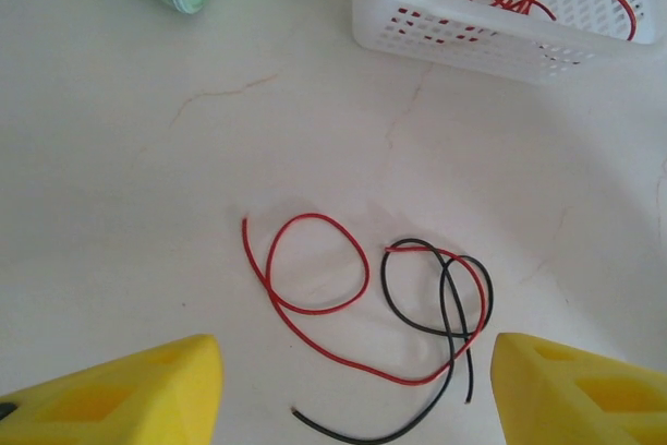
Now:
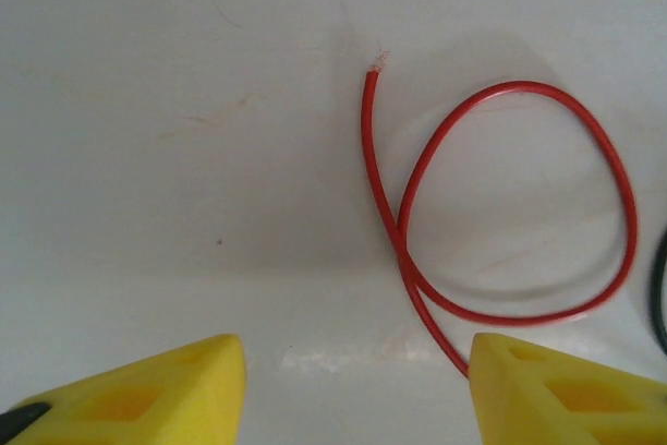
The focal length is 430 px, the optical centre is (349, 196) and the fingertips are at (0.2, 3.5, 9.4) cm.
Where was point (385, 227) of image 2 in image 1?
[260, 280]
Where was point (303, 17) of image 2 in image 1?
[213, 203]
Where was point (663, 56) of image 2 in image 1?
[359, 196]
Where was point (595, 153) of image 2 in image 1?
[343, 236]
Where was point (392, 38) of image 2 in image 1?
[251, 205]
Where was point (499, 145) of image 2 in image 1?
[303, 240]
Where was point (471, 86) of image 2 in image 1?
[287, 218]
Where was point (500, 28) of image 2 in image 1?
[294, 195]
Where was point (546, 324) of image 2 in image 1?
[340, 310]
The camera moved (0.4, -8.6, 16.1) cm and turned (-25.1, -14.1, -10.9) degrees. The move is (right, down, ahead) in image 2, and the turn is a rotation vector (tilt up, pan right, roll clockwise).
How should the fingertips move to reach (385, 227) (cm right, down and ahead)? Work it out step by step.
In image 1: (260, 280)
Lens distortion: small
With the camera's turn undone = (260, 280) rotated by (25.1, 14.1, 10.9) degrees = (372, 81)
Shift in y = 81 - 227 = -146 px
Pixels from centre = 81 - 196 = -115 px
Depth = (focal length * move down - pixels from centre * move ahead) / shift = (430 * (-8.6) - (-115) * 16.1) / (-146) = (-3698 - (-1851.5)) / (-146) = -1846.5 / (-146) = 12.6 cm
Right of the camera = (x - centre x) * depth / focal length = (385 - 349) * 12.6 / 430 = 1.1 cm
Down from the camera = (y - centre y) * depth / focal length = (227 - 196) * 12.6 / 430 = 0.9 cm
From the fingertips = (right, down, depth) - fingertips = (1.1, 0.9, 12.6) - (0.2, 3.5, 9.4) = (0.9, -2.6, 3.2) cm
Between the fingers? no
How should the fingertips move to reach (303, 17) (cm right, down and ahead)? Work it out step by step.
In image 1: (213, 203)
Lens distortion: small
With the camera's turn undone = (213, 203) rotated by (25.1, 14.1, 10.9) degrees = (336, -11)
Shift in x = 336 - 303 = 33 px
Pixels from centre = 336 - 349 = -13 px
Depth = (focal length * move right - pixels from centre * move ahead) / shift = (430 * 0.4 - (-13) * 16.1) / 33 = (172 - (-209.3)) / 33 = 381.3 / 33 = 11.6 cm
Right of the camera = (x - centre x) * depth / focal length = (303 - 349) * 11.6 / 430 = -1.2 cm
Down from the camera = (y - centre y) * depth / focal length = (17 - 196) * 11.6 / 430 = -4.8 cm
From the fingertips = (right, down, depth) - fingertips = (-1.2, -4.8, 11.6) - (0.2, 3.5, 9.4) = (-1.4, -8.3, 2.2) cm
Between the fingers? no
